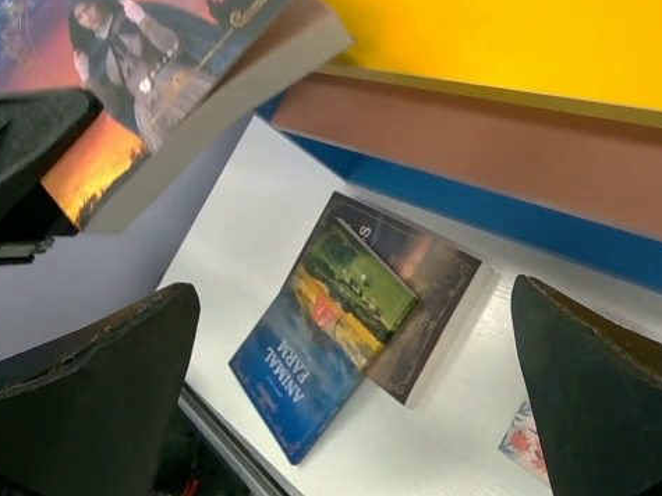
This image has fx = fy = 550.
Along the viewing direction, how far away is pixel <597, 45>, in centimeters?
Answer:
~20.0cm
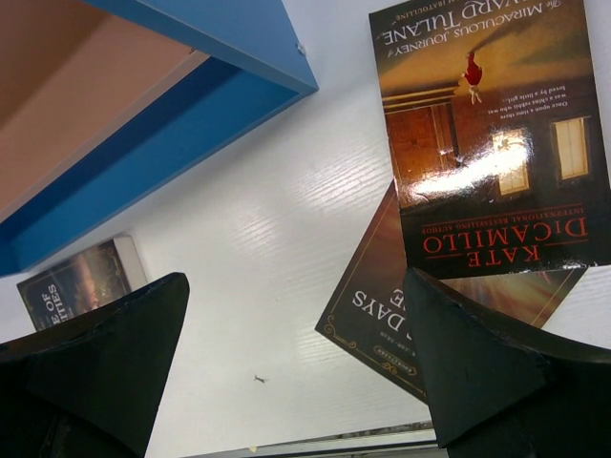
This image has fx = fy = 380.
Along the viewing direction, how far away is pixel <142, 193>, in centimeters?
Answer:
~41.0cm
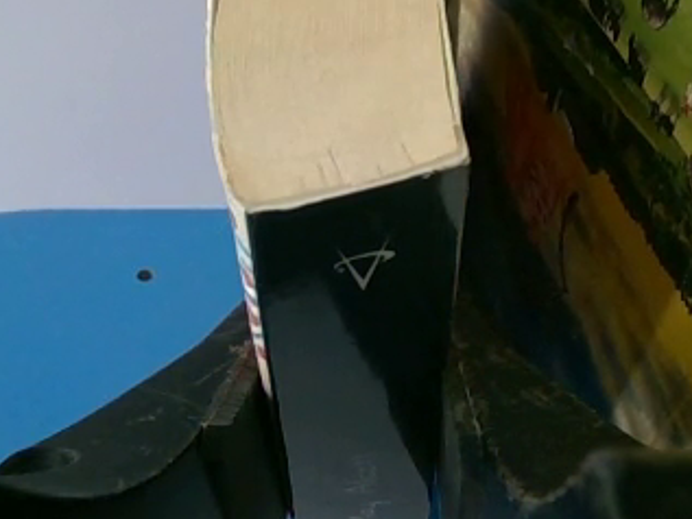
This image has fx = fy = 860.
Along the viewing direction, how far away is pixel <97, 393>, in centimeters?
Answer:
~28.5cm
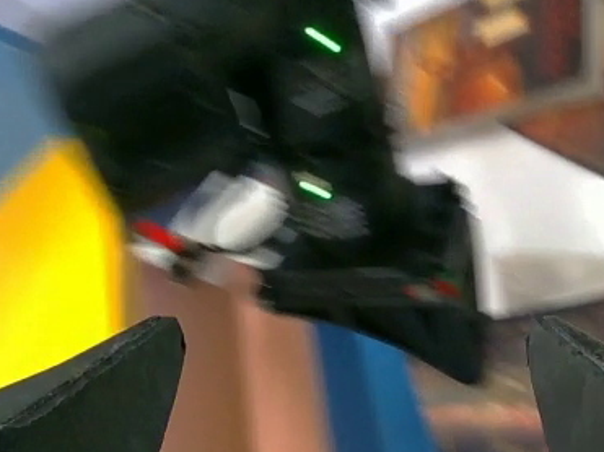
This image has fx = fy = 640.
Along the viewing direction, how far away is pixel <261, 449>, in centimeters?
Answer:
~40.5cm
